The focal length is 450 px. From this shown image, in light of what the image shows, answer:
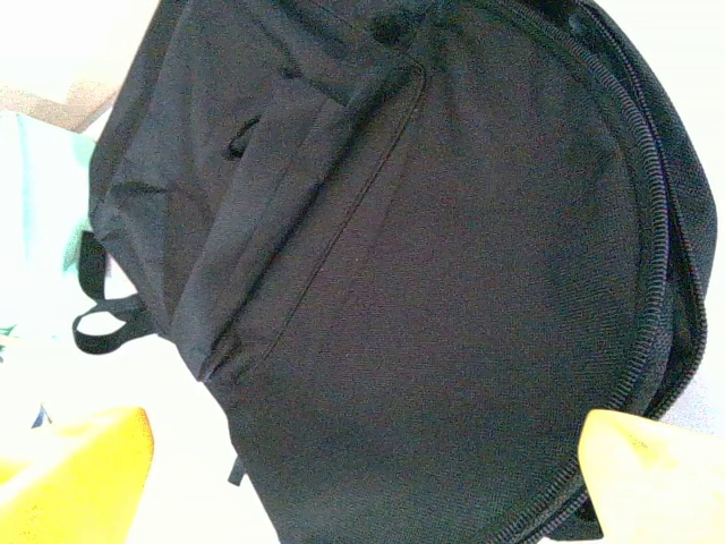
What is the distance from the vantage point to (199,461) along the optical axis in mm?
365

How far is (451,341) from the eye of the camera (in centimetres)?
19.3

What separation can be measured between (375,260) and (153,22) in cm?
29.2

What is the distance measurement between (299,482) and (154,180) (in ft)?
0.789

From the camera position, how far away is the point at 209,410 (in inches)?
14.42

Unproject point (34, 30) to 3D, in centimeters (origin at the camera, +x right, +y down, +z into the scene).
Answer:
(-33.3, -24.7, 45.2)

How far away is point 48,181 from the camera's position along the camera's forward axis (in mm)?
455

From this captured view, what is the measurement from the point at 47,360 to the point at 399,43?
55.1 centimetres

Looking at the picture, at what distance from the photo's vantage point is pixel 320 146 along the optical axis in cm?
23.7

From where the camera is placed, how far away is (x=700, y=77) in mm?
209

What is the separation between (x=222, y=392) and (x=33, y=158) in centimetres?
35.0

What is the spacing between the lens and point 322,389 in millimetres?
235

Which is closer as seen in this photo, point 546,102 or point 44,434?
point 44,434

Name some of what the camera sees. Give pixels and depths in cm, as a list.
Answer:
- black fabric (431, 283): 20.8 cm

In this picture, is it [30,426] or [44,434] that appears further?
[30,426]

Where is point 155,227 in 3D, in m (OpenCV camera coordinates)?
(-0.149, -0.032, 0.325)

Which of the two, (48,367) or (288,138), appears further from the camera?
(48,367)

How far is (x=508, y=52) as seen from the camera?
0.195 metres
